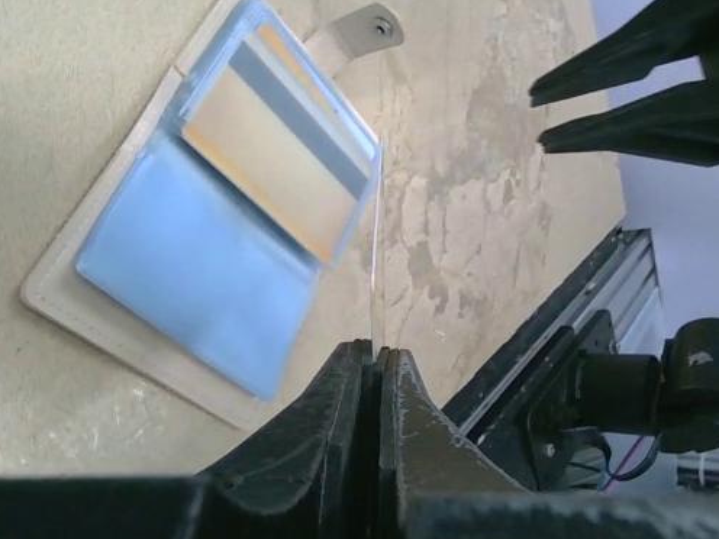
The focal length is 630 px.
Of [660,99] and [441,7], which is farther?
[441,7]

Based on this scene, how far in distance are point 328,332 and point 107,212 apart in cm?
12.3

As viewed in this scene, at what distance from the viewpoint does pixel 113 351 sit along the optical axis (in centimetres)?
21.2

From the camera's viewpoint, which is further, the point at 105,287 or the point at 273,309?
the point at 273,309

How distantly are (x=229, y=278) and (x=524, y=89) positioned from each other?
33.1cm

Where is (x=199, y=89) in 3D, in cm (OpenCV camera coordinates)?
(-5.7, -6.4, 22.5)

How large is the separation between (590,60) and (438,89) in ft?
0.507

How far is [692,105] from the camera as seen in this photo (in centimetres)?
21.0

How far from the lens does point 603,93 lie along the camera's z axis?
0.628 metres

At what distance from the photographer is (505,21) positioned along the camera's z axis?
18.09 inches

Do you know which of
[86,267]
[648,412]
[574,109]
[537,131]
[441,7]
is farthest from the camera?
[574,109]

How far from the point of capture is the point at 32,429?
195 millimetres

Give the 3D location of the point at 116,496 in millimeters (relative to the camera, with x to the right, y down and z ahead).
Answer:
(-13, 12, 34)

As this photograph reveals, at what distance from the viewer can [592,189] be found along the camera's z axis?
1.933 feet

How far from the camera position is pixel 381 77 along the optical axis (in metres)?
0.337

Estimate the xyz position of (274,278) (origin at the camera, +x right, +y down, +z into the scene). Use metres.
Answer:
(-0.034, 0.004, 0.258)

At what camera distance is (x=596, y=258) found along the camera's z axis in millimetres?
589

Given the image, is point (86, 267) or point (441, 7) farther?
point (441, 7)

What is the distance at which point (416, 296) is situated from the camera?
1.161 ft

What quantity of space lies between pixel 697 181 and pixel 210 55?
60.2 centimetres

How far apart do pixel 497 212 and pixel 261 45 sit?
0.239 meters

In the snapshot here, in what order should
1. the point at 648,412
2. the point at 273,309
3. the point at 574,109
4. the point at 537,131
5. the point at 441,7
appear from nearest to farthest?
the point at 273,309 < the point at 441,7 < the point at 648,412 < the point at 537,131 < the point at 574,109

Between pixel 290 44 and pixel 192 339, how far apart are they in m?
0.126
